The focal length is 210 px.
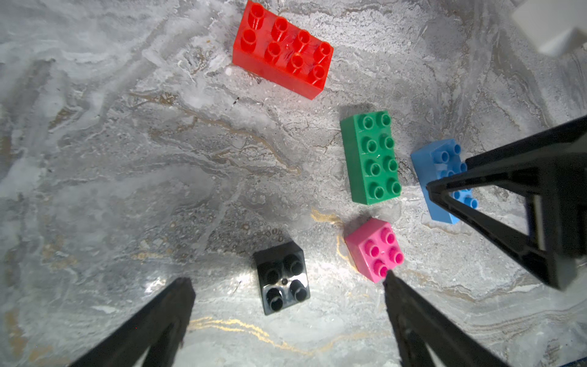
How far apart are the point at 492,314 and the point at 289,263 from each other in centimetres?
24.7

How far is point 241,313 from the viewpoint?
0.14 metres

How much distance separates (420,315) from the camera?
74mm

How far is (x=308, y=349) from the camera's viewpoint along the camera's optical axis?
155 mm

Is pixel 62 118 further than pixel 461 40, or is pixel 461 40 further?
pixel 461 40

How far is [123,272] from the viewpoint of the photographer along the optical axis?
121 millimetres

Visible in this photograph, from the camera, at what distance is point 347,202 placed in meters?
0.17

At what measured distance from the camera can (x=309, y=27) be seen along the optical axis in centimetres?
16.2

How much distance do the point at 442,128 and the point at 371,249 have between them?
14.1 centimetres

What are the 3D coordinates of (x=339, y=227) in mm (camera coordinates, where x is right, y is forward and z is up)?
(40, 165, -41)

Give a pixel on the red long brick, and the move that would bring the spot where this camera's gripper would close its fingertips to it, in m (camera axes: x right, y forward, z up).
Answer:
[281,47], offset (-0.005, 0.041, 0.129)

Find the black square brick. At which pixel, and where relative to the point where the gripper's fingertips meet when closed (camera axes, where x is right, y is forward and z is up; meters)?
[281,276], offset (-0.005, 0.032, -0.009)

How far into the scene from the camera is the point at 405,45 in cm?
18.9

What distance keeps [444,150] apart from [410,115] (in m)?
0.04

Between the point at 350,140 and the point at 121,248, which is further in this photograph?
the point at 350,140

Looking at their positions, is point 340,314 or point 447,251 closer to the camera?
point 340,314

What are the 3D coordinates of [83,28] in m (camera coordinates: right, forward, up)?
(-0.119, 0.118, 0.079)

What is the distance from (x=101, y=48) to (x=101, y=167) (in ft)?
0.21

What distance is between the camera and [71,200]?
115mm
